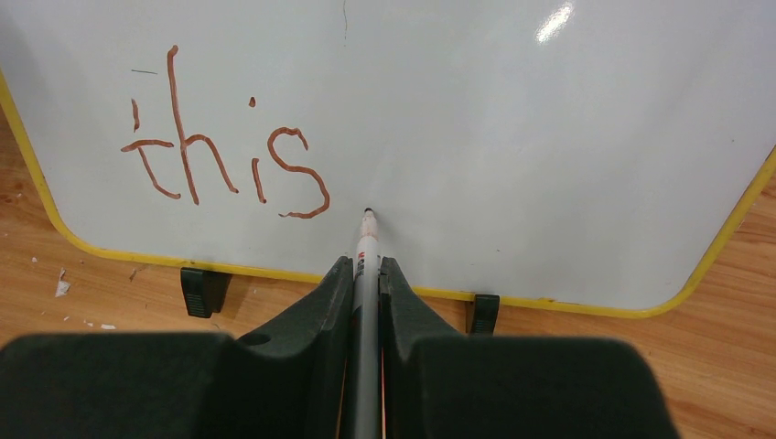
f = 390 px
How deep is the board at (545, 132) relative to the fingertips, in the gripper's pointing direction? 5.6 centimeters
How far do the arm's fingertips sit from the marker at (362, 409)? 6.7 centimeters
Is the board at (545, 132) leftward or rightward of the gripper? Right
